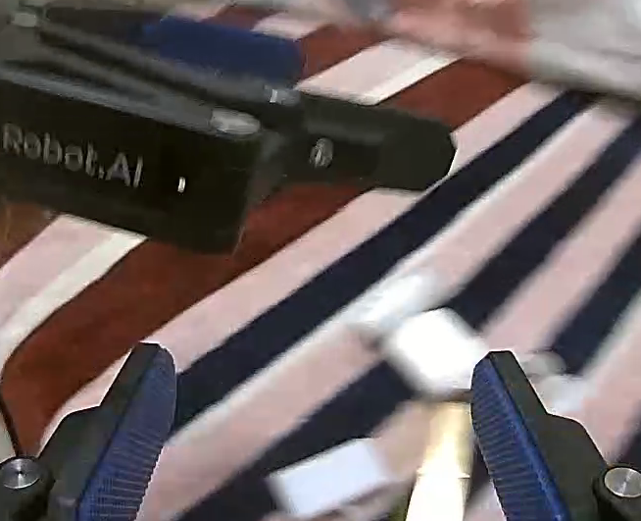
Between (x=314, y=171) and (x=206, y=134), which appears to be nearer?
(x=206, y=134)

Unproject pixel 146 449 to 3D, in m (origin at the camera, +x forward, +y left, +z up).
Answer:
(0.100, 0.030, -0.034)

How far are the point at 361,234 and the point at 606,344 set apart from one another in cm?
17.3

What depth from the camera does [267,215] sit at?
0.42 meters

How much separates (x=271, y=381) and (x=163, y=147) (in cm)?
25.7

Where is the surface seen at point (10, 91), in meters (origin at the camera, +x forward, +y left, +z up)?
(0.083, 0.048, 0.025)

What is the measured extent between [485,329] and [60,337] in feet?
0.86

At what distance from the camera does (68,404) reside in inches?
12.63

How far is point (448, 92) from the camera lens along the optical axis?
51.2 centimetres

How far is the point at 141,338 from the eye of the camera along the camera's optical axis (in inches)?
13.87

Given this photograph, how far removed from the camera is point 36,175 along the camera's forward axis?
0.289 feet

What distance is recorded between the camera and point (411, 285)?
1.203 ft

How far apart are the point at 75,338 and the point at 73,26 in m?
0.25

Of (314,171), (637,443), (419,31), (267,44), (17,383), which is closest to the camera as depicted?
(314,171)

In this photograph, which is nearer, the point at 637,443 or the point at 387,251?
the point at 637,443

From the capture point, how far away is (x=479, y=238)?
390 millimetres

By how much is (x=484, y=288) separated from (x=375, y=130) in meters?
0.25

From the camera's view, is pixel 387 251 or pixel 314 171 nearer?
pixel 314 171

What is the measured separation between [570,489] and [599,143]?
0.44 m

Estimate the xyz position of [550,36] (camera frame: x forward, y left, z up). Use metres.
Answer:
(0.486, -0.207, 0.196)

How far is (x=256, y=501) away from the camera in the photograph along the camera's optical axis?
0.923ft

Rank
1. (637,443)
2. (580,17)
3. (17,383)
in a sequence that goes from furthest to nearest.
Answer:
1. (580,17)
2. (17,383)
3. (637,443)

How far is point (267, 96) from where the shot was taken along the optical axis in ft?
0.39
